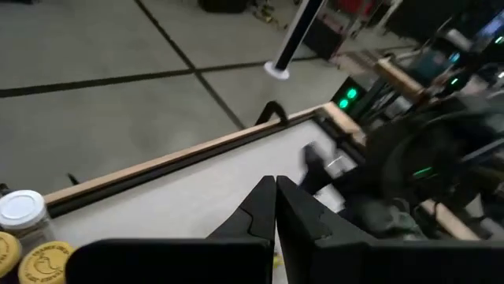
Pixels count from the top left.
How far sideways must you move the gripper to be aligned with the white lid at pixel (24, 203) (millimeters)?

Roughly 284 millimetres to the left.

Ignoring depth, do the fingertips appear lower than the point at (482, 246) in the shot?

No.

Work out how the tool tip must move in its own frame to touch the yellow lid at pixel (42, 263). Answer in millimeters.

Go 237 millimetres to the left, 158 millimetres down and 114 millimetres forward.

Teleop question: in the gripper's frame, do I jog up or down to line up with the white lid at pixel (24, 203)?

In the gripper frame, the vertical direction toward the white lid at pixel (24, 203) is down.

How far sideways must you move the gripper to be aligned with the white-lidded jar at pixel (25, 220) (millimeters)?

Roughly 273 millimetres to the left.

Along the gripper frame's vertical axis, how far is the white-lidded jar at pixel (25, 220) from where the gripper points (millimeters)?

Move the gripper 126 millimetres down.

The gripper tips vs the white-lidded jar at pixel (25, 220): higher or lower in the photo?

In the photo, the gripper tips appear higher than the white-lidded jar at pixel (25, 220).

